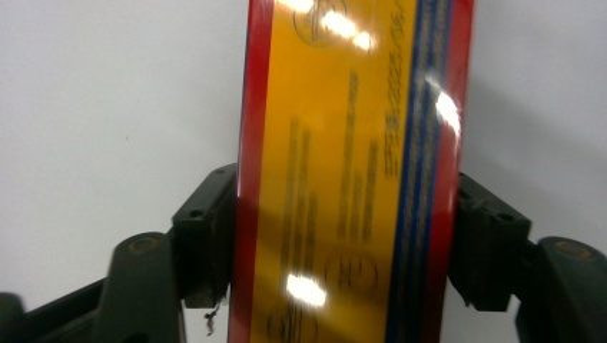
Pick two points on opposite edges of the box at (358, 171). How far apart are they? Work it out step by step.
Physical size ≈ 5.1 cm
Edge pixels: (239, 164), (457, 178)
Size in pixels = √((457 - 239)² + (178 - 164)²) = 218 px
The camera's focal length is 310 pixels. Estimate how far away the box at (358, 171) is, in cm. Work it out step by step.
Distance = focal length × physical size / size in pixels = 310 × 5.1 / 218 = 7.3 cm
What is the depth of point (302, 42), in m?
0.072
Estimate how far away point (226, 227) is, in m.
0.077
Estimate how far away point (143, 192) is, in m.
0.141
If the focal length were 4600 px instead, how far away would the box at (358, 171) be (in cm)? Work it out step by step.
Distance = focal length × physical size / size in pixels = 4600 × 5.1 / 218 = 107.6 cm
